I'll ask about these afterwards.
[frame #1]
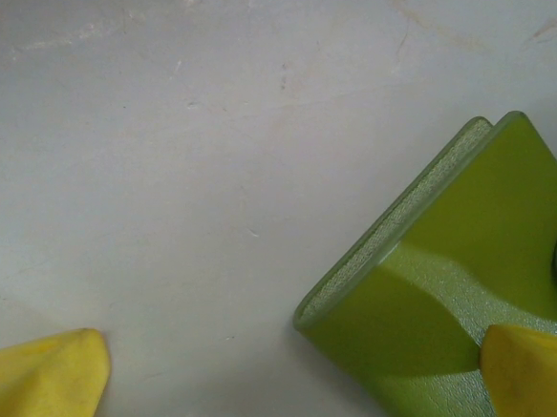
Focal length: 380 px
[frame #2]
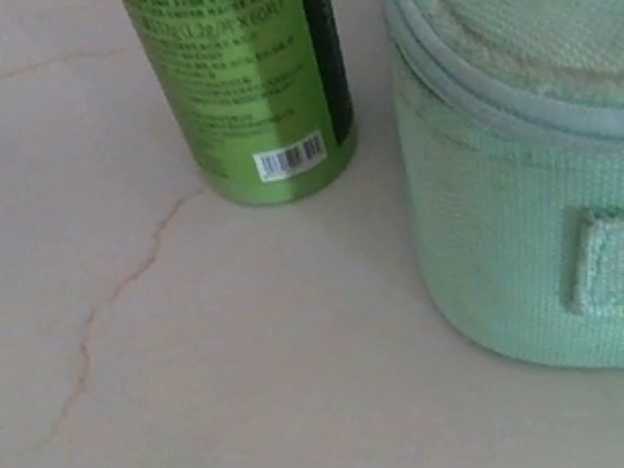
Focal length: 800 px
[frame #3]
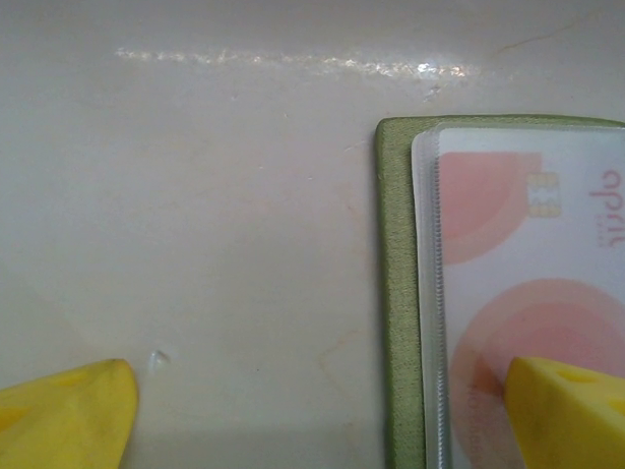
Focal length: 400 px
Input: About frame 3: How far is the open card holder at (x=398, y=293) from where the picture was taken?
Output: It's 10.3 centimeters away.
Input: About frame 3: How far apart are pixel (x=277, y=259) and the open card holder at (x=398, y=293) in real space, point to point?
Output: That's roughly 3.2 centimeters.
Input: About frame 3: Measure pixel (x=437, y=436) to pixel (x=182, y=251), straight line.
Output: Looks like 7.8 centimeters.
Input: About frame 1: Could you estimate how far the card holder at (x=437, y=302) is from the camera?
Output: 8.8 centimeters, roughly.
